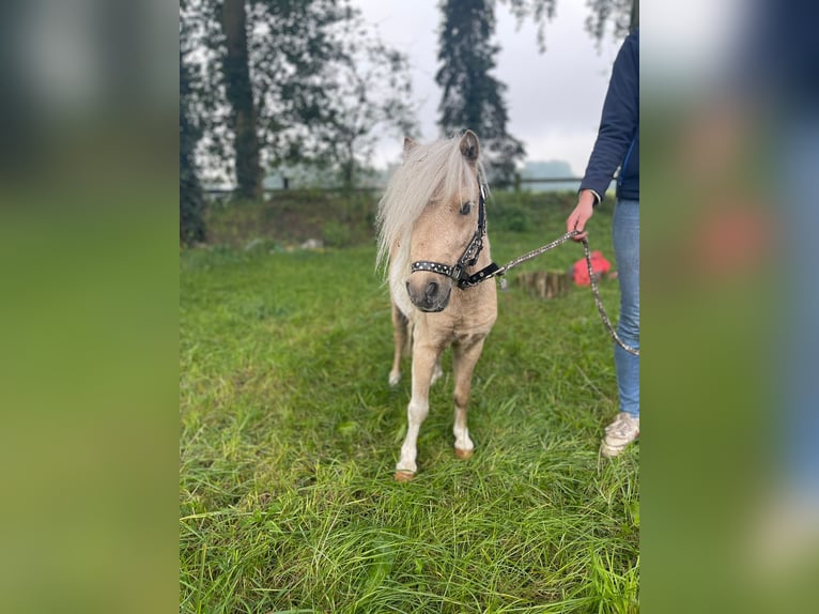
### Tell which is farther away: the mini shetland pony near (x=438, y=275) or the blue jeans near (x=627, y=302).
The more distant is the blue jeans.

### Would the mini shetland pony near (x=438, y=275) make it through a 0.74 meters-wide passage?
Yes.

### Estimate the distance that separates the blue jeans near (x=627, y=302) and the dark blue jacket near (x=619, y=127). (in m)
It's about 0.65 meters.

